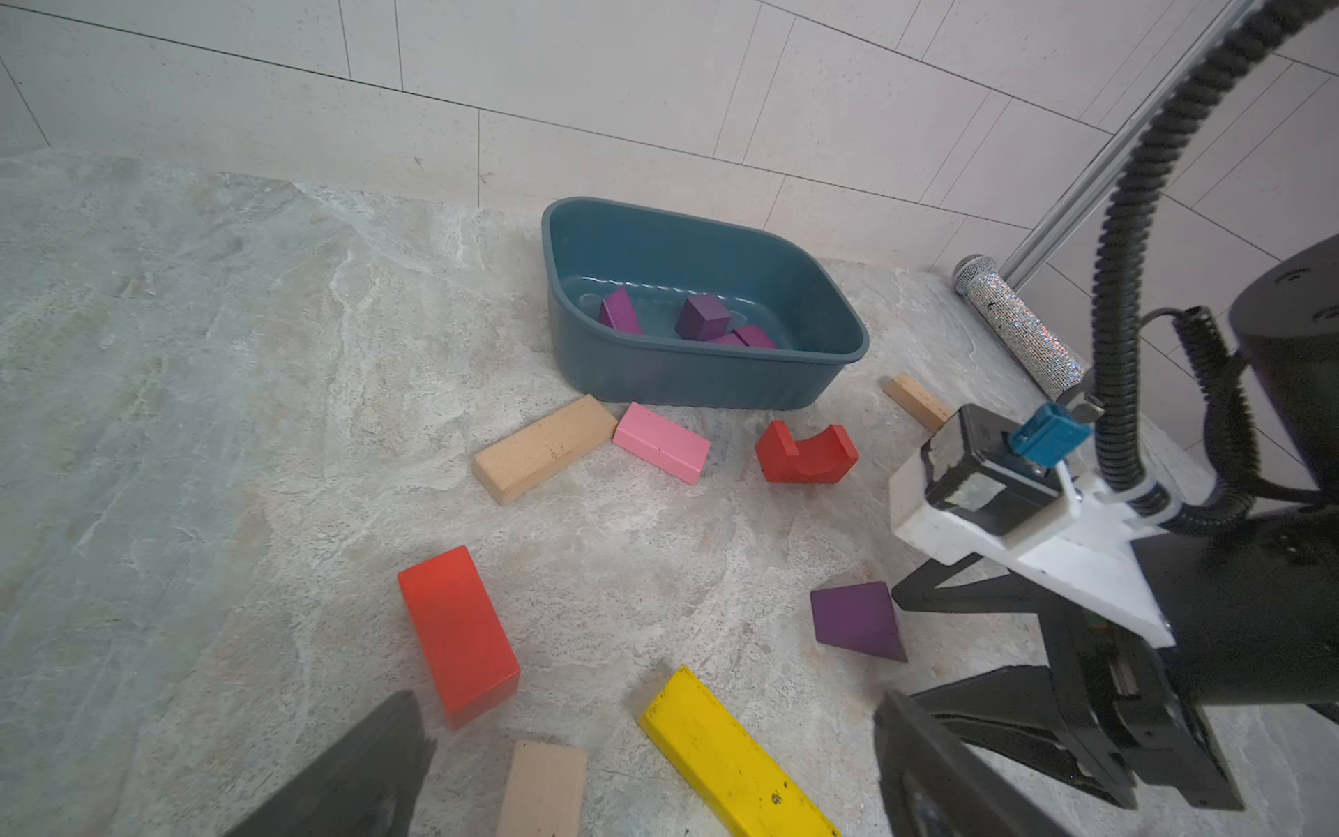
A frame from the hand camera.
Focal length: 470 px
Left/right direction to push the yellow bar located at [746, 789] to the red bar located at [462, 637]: left.
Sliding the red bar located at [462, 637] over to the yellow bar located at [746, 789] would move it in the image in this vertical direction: down.
